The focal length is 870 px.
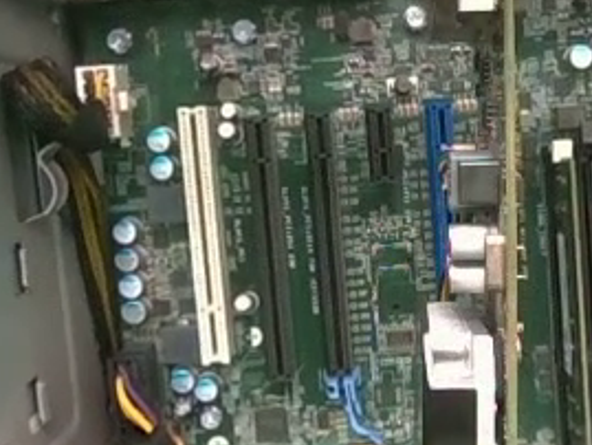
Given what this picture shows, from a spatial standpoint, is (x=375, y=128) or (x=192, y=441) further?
(x=192, y=441)

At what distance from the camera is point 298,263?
0.995 feet

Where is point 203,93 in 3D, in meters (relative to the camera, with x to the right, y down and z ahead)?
(-0.031, -0.044, 0.301)

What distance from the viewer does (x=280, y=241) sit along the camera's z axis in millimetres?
301

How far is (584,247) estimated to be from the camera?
0.958 ft

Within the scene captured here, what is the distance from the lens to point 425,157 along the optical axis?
296 millimetres

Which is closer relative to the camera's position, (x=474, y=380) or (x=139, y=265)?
(x=474, y=380)

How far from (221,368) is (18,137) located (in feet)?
0.343

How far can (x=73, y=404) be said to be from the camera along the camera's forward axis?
0.284 m

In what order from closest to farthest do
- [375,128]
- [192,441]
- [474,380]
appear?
[474,380], [375,128], [192,441]

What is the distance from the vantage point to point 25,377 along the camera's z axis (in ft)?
0.816

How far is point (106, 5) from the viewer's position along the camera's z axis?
0.990ft

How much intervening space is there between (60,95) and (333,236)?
0.103m

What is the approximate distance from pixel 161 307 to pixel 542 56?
157mm

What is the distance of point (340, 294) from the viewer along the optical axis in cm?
29.7

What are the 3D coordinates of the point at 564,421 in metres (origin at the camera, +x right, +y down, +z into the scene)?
(0.096, 0.071, 0.300)

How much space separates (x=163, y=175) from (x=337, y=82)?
0.066 meters
